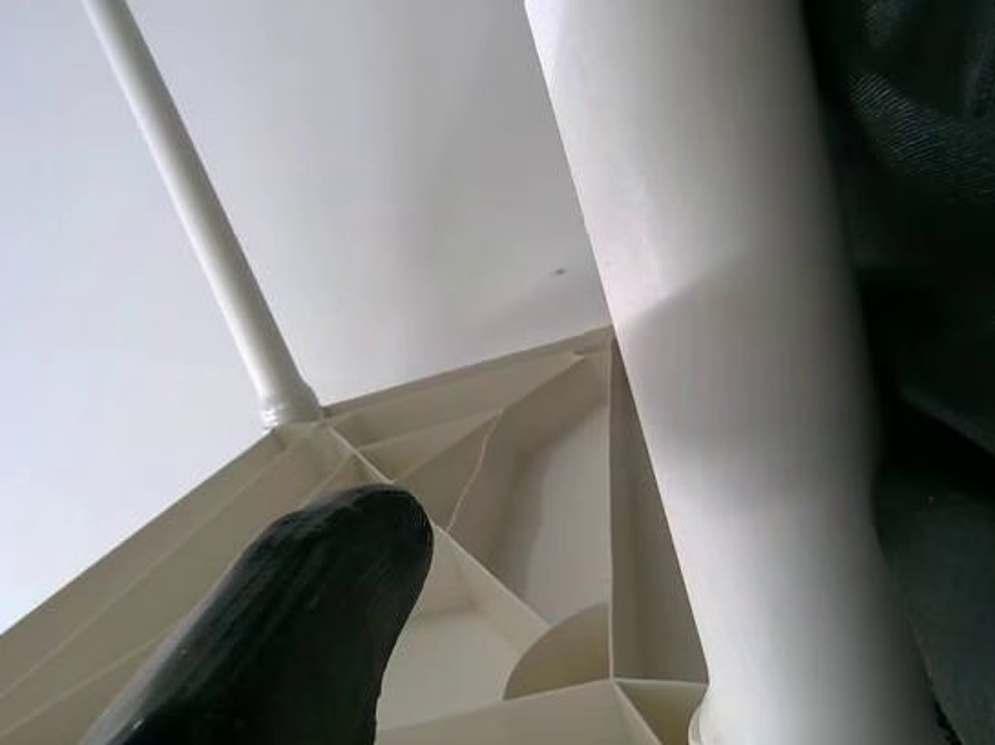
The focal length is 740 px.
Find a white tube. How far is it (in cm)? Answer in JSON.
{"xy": [683, 99], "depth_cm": 8.2}
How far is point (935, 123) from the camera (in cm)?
7.2
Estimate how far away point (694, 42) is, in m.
0.080
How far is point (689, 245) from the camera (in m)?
0.087
